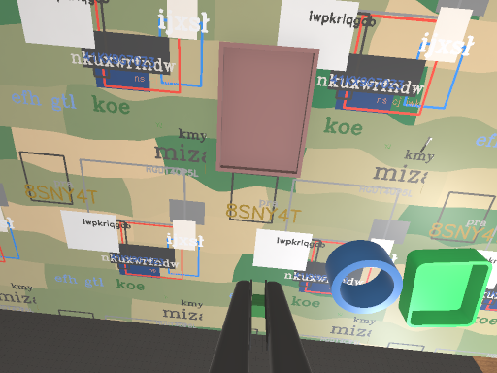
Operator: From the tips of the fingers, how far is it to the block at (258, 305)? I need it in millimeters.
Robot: ~413 mm.
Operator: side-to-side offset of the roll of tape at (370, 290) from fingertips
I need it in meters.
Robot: 0.183 m to the right.
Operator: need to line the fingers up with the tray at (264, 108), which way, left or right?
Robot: Right.
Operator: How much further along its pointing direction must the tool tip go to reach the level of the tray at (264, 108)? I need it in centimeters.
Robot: ~30.3 cm.
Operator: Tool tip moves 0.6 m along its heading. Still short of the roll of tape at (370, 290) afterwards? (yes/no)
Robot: No.
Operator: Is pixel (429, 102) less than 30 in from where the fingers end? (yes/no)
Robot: Yes.
